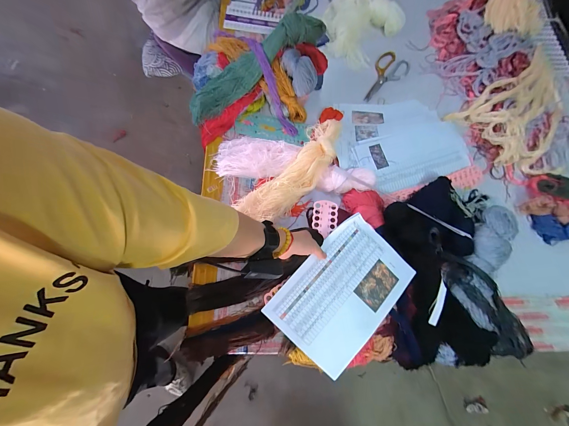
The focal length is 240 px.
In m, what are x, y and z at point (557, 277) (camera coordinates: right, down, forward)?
(0.693, 0.165, 0.613)

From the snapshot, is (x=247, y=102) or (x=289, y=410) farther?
(x=289, y=410)

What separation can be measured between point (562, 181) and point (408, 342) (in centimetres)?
58.7

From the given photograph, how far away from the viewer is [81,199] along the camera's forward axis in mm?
164

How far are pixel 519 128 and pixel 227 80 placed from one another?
82.7 cm

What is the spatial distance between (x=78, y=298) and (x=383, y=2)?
1036 millimetres

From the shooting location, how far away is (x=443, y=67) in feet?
2.499

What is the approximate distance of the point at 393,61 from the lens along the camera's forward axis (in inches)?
30.00

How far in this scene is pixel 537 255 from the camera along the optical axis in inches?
24.62

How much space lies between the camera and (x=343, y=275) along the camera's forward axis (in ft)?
1.722

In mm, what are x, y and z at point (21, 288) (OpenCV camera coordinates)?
(-155, 44, 142)

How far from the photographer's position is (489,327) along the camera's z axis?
1.807 feet

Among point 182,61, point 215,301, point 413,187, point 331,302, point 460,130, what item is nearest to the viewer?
point 331,302

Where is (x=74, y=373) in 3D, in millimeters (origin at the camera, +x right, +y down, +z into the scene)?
(-152, 116, 174)

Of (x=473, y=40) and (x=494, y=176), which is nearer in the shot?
(x=494, y=176)

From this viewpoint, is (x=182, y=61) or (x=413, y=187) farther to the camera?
(x=182, y=61)

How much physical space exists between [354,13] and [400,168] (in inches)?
20.61

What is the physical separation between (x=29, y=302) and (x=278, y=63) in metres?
0.653

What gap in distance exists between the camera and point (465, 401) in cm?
107.2

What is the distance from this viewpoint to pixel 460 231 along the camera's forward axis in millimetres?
560

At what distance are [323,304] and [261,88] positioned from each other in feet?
1.881

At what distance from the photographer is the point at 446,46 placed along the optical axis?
77.8 centimetres

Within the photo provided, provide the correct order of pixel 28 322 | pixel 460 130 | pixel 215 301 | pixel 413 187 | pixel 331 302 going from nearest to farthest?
pixel 28 322 < pixel 331 302 < pixel 215 301 < pixel 413 187 < pixel 460 130
